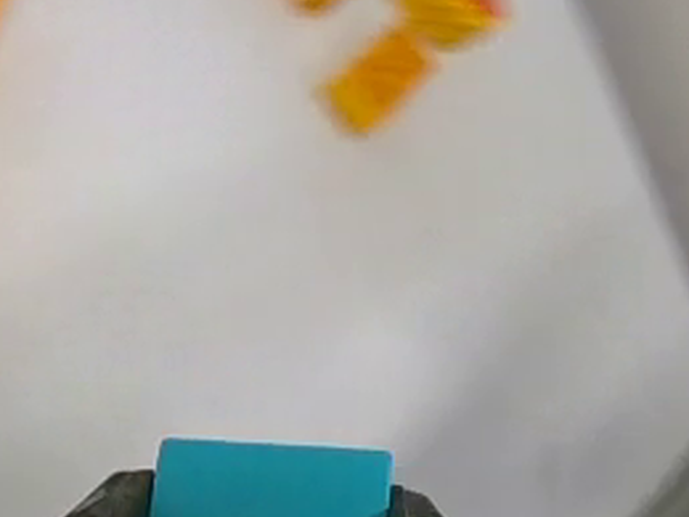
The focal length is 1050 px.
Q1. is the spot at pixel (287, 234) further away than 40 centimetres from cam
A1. yes

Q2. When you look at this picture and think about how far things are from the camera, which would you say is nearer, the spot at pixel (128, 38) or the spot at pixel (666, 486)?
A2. spot at pixel (128, 38)

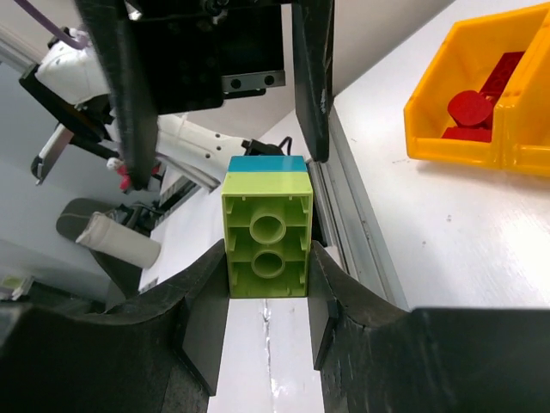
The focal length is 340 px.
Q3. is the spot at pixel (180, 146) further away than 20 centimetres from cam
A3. yes

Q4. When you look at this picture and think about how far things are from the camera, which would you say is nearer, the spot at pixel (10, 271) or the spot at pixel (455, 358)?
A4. spot at pixel (455, 358)

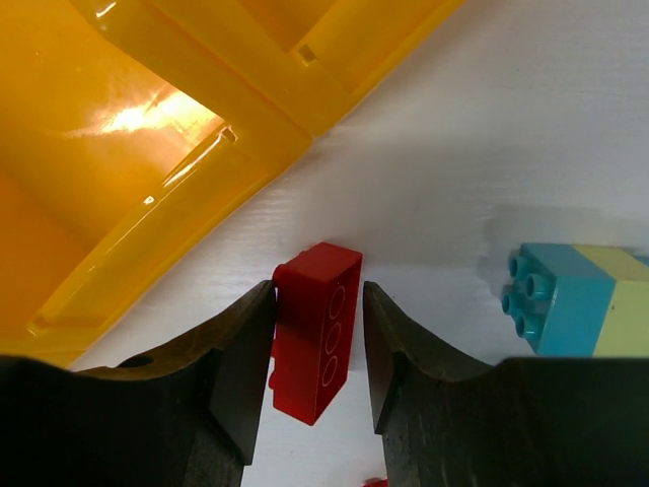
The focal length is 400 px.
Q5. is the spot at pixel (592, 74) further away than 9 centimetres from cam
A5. yes

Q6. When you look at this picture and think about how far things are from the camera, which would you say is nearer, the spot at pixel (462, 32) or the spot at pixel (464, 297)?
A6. spot at pixel (462, 32)

